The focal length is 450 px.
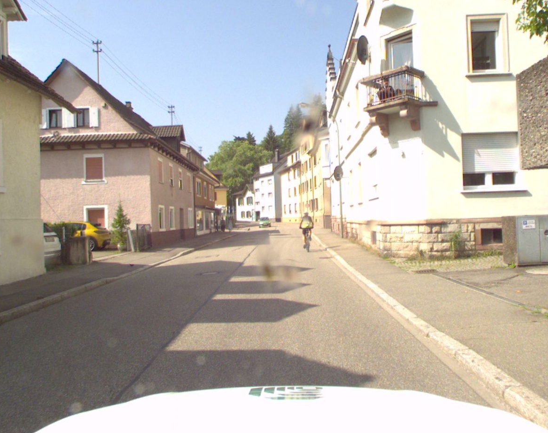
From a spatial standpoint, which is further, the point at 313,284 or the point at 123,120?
the point at 123,120

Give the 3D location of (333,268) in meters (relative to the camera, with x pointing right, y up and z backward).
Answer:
(1.74, -1.50, -13.16)

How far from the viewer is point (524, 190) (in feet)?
44.8

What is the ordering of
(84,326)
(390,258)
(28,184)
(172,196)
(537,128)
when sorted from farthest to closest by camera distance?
1. (172,196)
2. (390,258)
3. (28,184)
4. (84,326)
5. (537,128)

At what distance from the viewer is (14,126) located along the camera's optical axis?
39.6 feet

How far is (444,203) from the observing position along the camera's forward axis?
45.3 ft

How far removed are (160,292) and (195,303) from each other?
2.20 metres

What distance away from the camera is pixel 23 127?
41.0 ft

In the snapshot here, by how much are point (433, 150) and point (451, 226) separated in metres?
2.35

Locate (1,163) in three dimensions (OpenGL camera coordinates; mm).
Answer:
(-6813, 1312, -11438)

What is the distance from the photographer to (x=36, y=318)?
27.0 feet

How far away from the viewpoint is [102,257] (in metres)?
18.2

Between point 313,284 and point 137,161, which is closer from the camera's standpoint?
point 313,284

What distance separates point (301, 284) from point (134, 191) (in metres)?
16.0

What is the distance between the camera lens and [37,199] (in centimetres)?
1307

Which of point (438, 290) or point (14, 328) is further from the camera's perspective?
point (438, 290)

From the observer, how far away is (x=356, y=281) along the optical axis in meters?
10.6

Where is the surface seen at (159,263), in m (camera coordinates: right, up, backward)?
(-4.42, -1.77, -17.56)

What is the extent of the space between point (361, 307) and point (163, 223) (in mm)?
20528

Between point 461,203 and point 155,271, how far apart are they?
32.2 feet

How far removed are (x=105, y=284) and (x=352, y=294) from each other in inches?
276

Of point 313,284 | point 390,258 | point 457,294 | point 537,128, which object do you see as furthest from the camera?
point 390,258

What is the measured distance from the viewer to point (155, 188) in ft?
80.8
